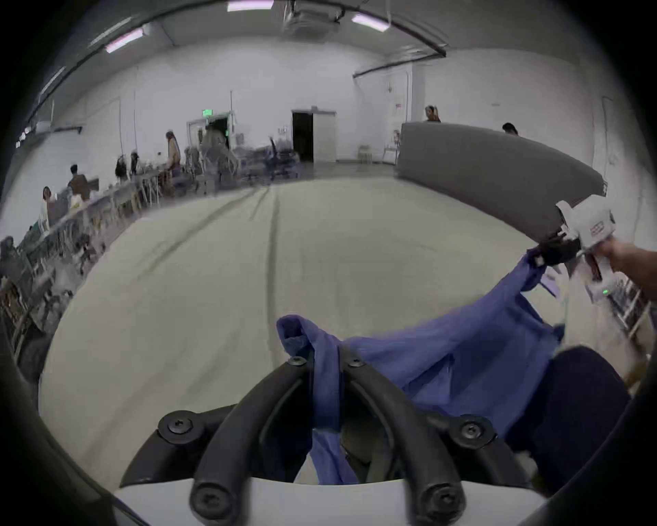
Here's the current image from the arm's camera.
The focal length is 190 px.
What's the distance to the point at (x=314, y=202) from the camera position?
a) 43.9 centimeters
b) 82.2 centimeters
b
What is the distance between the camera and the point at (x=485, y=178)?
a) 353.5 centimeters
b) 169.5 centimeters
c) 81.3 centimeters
c
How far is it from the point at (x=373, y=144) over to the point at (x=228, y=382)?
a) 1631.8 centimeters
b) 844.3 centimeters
b
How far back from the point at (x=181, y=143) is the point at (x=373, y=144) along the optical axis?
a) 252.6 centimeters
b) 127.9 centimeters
a
